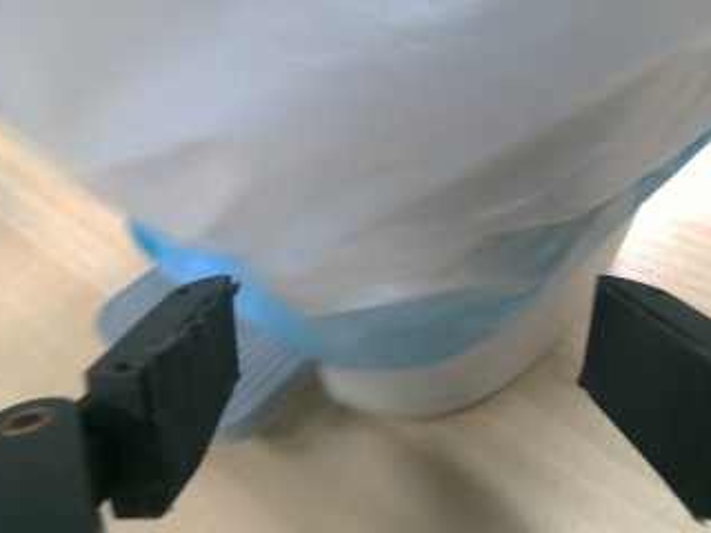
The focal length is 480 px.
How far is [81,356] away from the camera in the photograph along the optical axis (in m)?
0.178

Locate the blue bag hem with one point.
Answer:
(429,334)

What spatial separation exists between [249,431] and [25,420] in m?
0.068

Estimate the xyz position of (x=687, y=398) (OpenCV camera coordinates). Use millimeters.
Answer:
(46, 18, 65)

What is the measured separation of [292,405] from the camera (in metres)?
0.159

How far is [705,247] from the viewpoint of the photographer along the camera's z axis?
7.56 inches

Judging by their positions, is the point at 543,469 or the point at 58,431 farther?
the point at 543,469

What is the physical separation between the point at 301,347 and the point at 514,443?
0.234 ft

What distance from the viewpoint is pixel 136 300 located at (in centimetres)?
14.5

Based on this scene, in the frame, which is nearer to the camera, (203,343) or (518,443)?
(203,343)

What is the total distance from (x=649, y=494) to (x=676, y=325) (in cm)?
9.2

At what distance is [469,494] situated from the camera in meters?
0.136

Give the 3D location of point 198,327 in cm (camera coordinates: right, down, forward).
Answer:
(-2.4, 1.0, 7.6)

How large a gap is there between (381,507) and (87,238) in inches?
6.89

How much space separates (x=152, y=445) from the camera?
0.064m

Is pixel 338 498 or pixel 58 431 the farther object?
pixel 338 498

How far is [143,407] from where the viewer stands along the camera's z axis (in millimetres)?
62

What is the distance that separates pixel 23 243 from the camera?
223 millimetres
